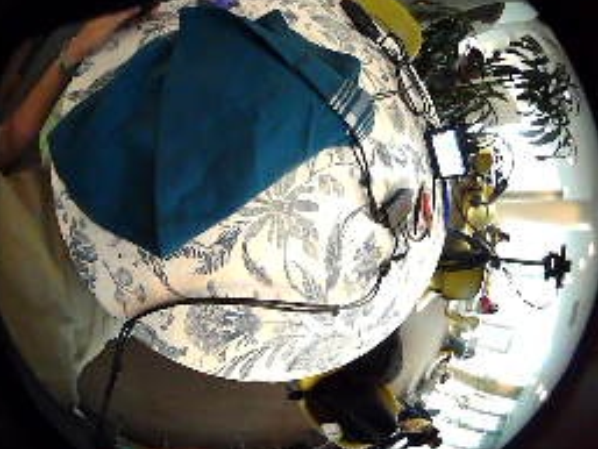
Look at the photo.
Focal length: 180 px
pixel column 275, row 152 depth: 159 mm
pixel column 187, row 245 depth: 151 mm
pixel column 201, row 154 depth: 129 mm
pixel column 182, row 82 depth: 105 mm
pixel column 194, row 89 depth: 112 mm
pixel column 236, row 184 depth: 147 mm
